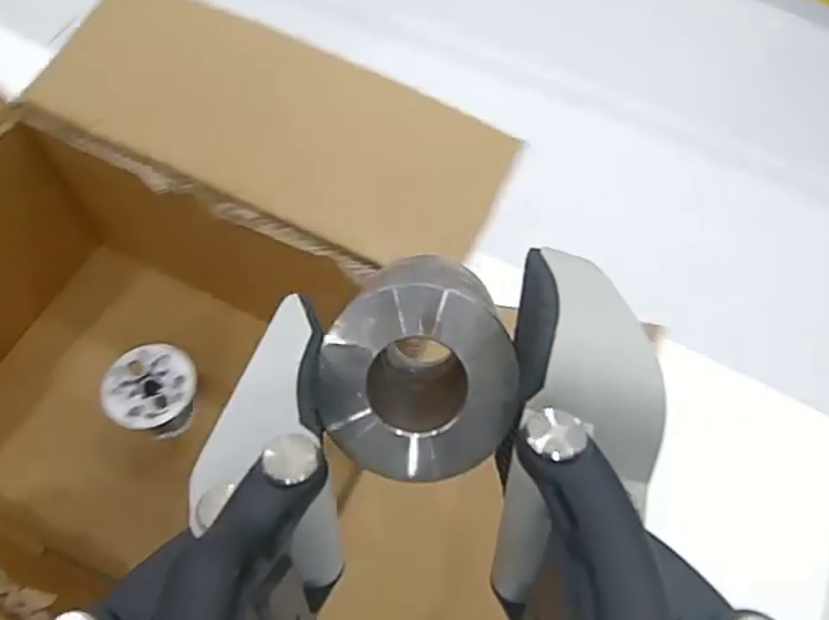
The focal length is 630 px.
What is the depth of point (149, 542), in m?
0.41
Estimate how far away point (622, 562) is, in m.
0.07
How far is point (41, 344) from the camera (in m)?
0.46
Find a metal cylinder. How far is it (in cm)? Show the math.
Position in the image: (423, 317)
Endpoints: (368, 284), (462, 471)
Size in the image = √((462 − 368)² + (471 − 284)²) = 209 px
Physical size ≈ 3.8 cm
Depth = focal length × physical size ÷ size in the image = 630 × 3.8 ÷ 209 = 11.5 cm
